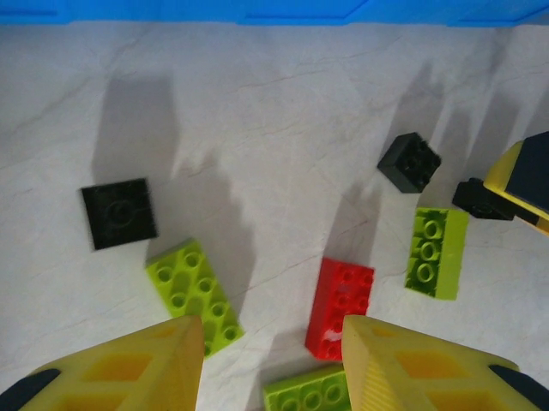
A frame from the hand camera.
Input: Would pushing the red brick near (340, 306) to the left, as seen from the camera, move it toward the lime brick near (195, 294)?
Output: yes
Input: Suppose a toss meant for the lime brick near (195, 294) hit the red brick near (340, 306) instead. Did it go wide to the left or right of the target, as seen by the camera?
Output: right
